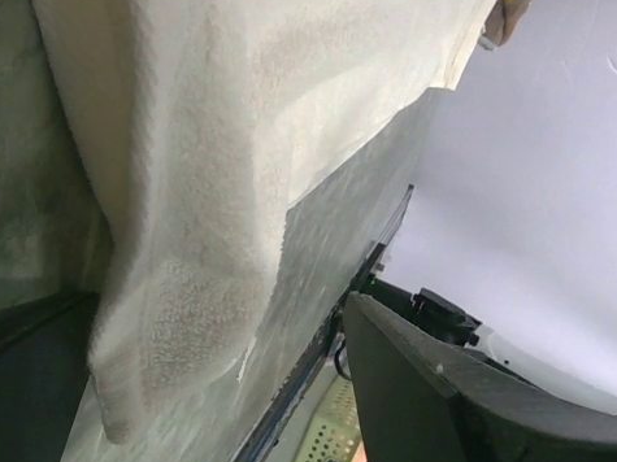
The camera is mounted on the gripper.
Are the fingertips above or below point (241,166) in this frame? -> below
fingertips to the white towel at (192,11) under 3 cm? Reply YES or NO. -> NO
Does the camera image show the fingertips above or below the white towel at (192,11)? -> below
